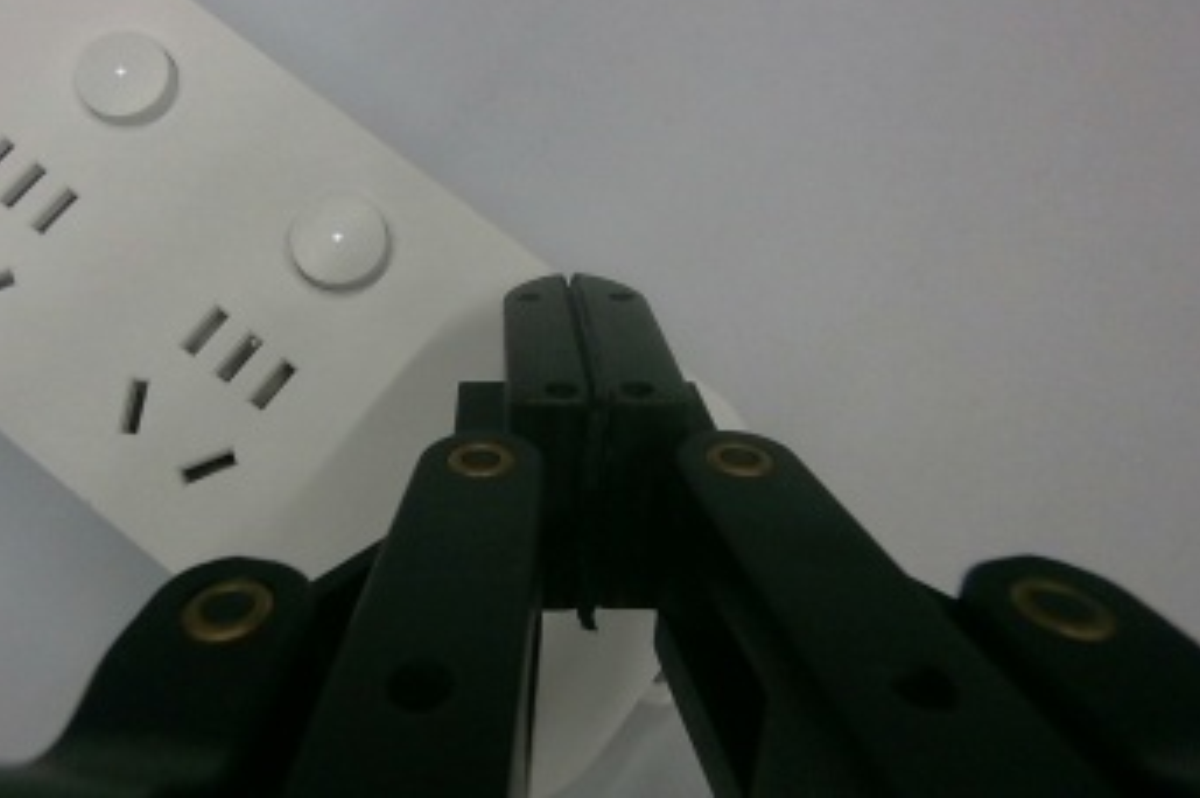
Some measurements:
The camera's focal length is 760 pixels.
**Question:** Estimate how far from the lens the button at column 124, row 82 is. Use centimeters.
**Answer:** 11.6 centimeters

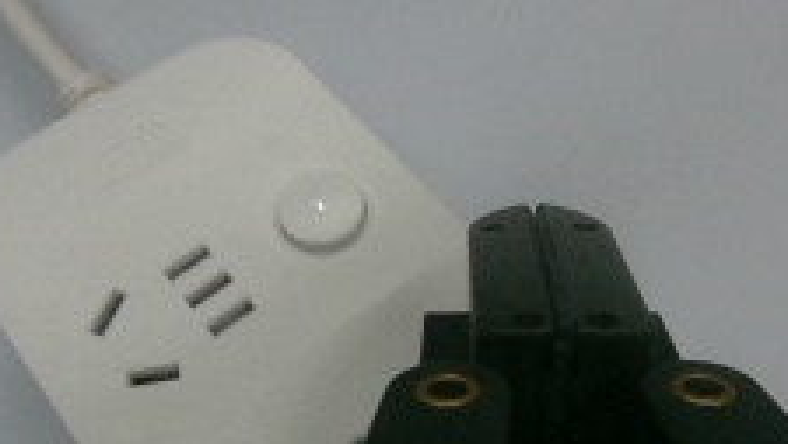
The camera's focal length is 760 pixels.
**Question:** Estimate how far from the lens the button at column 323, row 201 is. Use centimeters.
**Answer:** 12.8 centimeters

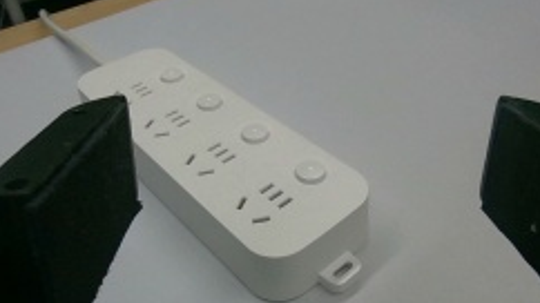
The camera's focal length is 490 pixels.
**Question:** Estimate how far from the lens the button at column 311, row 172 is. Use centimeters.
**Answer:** 23.2 centimeters

